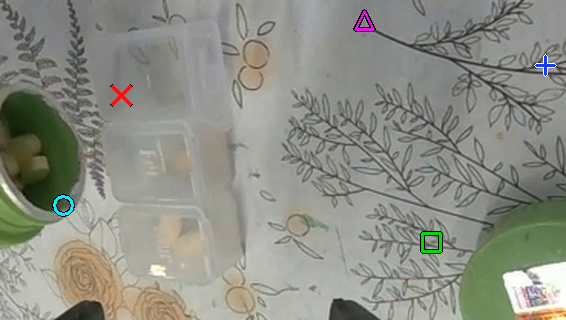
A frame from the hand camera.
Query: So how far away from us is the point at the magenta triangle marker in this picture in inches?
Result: 7.9
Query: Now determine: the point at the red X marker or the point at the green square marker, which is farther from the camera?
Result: point at the red X marker
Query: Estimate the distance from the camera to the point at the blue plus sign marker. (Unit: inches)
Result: 7.2
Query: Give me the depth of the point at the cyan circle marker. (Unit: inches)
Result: 7.4
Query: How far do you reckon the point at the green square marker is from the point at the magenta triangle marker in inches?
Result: 2.8
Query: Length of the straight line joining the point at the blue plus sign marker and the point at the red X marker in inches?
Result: 5.7
